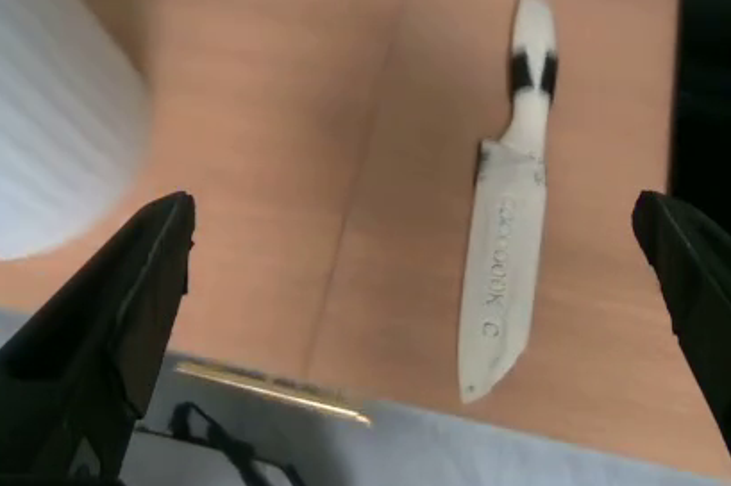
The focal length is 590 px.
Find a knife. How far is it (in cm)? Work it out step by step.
Position in the image: (503, 263)
Opposite edges: (475, 194), (544, 202)
Span in pixels = sqrt((544 - 475)^2 + (202 - 194)^2) = 69 px
Actual span ≈ 4.0 cm
Distance from the camera = focal length * actual span / span in pixels = 590 * 4.0 / 69 = 34.2 cm
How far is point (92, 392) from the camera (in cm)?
7.9
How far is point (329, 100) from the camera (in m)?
0.377
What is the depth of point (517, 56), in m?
0.375
